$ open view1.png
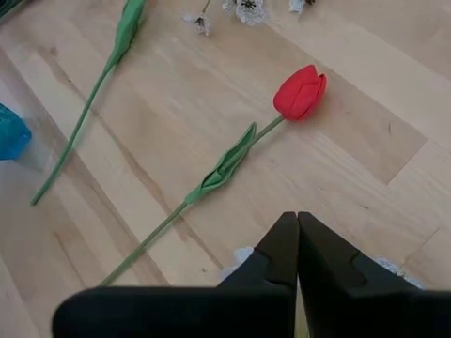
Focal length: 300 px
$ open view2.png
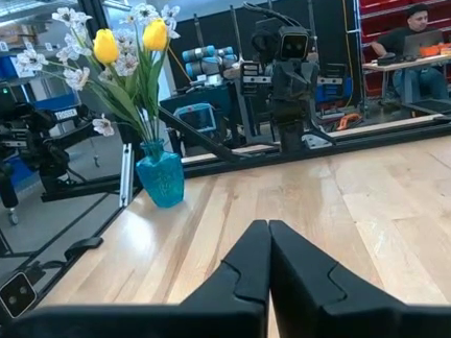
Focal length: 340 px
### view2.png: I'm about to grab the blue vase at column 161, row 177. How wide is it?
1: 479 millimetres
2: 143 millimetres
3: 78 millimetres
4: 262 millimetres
3

